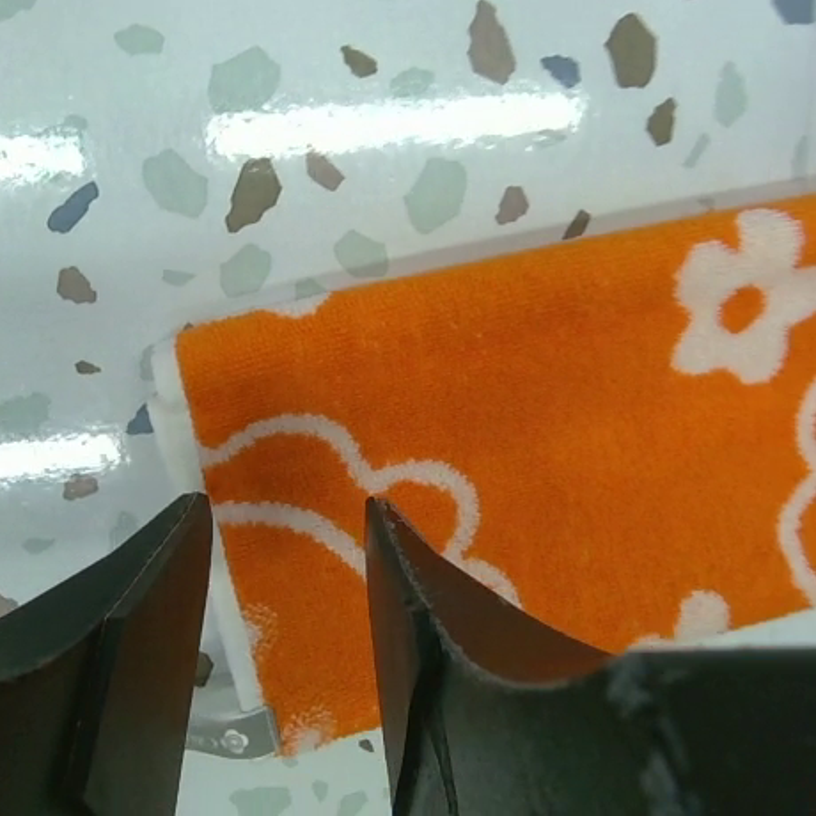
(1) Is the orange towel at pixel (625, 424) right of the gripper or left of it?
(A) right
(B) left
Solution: A
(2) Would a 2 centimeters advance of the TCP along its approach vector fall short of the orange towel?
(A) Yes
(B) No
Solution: A
